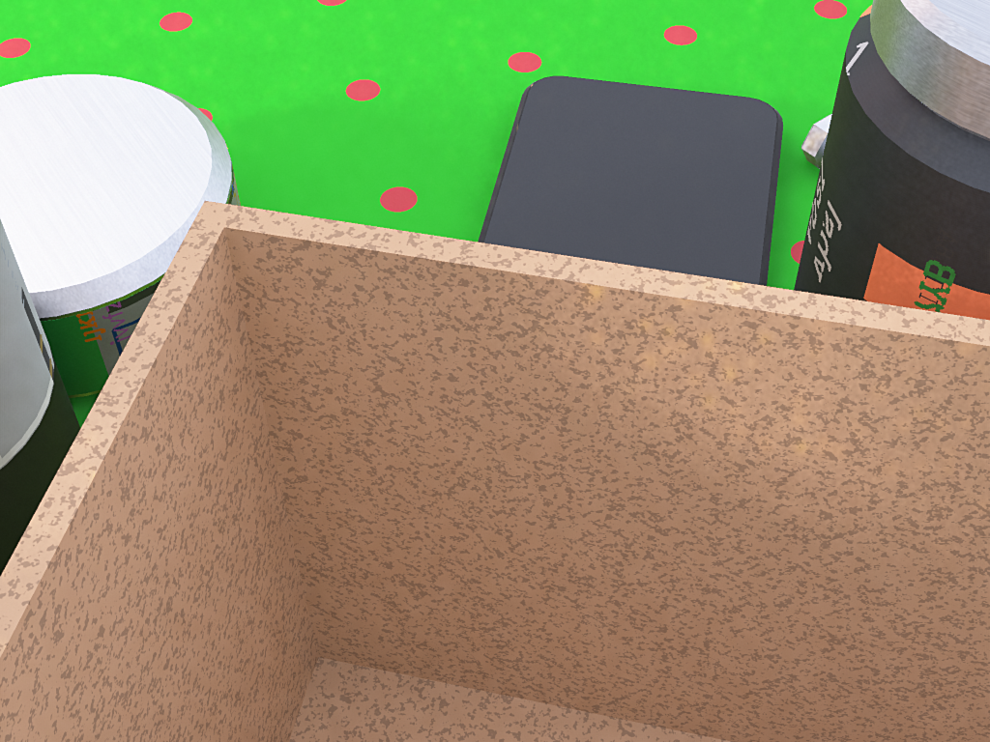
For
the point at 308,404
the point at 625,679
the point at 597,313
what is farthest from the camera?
the point at 625,679

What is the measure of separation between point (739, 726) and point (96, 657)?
133 mm

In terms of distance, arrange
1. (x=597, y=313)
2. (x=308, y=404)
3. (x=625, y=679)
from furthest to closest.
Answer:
(x=625, y=679)
(x=308, y=404)
(x=597, y=313)

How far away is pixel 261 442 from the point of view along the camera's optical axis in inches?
8.56

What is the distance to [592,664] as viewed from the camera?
25.2cm

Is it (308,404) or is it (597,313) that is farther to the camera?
(308,404)

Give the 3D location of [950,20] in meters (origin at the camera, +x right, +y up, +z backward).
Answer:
(0.062, 0.048, -0.188)

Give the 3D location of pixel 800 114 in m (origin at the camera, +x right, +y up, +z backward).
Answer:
(0.086, 0.072, -0.389)

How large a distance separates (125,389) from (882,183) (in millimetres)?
115

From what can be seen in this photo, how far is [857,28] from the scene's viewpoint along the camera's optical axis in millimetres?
219

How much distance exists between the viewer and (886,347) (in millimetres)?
175

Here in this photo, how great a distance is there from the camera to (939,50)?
0.19 meters

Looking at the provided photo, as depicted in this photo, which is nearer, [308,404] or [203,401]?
[203,401]

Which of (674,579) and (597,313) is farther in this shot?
(674,579)

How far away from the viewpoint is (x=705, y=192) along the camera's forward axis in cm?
35.6

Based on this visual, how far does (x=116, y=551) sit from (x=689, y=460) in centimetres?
8.2

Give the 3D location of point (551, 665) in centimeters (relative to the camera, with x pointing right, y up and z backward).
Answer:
(1.0, -5.5, -25.6)

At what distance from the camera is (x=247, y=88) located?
1.311 ft

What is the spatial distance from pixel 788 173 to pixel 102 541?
25.4 centimetres

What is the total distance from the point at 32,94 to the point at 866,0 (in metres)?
0.25

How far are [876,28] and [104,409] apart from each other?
124 millimetres

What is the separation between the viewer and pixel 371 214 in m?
0.36

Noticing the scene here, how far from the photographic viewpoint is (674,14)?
0.42 meters
